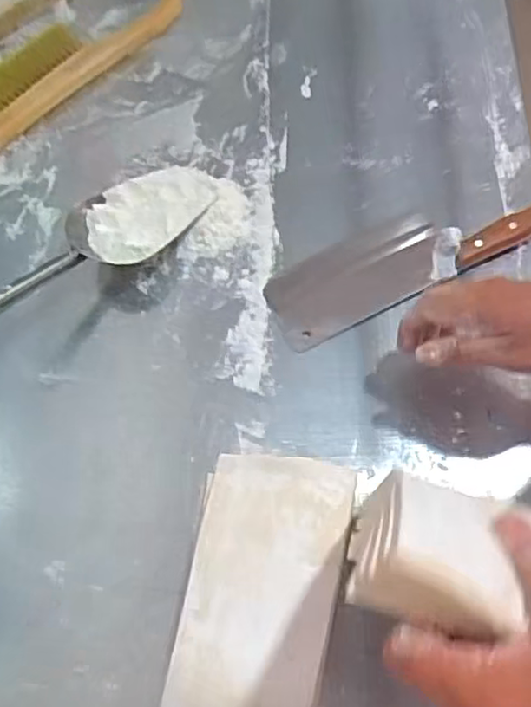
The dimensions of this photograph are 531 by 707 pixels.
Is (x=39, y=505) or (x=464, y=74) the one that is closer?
(x=39, y=505)

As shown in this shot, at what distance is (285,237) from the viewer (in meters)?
0.713

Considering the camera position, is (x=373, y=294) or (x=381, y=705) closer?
(x=381, y=705)

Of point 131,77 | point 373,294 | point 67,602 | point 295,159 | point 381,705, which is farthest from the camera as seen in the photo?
point 131,77

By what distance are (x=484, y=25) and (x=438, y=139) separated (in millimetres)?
182

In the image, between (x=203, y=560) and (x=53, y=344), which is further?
(x=53, y=344)

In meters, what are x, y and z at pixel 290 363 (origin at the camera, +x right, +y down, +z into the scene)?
(0.024, 0.010, 0.655)

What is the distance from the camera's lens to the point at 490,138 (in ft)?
2.516

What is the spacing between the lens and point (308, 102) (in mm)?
802

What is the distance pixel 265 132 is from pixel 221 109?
0.063 metres

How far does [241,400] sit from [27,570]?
241 mm

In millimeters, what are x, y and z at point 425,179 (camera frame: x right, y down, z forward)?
(175, -189, 741)

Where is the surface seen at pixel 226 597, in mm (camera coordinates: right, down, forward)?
(-31, 190, 523)

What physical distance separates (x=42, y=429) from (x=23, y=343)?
9.4cm

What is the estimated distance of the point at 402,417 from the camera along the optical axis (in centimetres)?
62.2

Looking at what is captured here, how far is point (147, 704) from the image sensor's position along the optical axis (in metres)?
0.536

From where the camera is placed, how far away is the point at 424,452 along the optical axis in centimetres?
60.5

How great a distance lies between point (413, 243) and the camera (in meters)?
0.700

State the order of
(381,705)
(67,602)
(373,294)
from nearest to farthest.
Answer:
(381,705) → (67,602) → (373,294)

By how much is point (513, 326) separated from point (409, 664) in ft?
0.944

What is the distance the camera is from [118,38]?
32.45 inches

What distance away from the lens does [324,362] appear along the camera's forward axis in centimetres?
65.3

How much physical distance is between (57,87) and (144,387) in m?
0.410
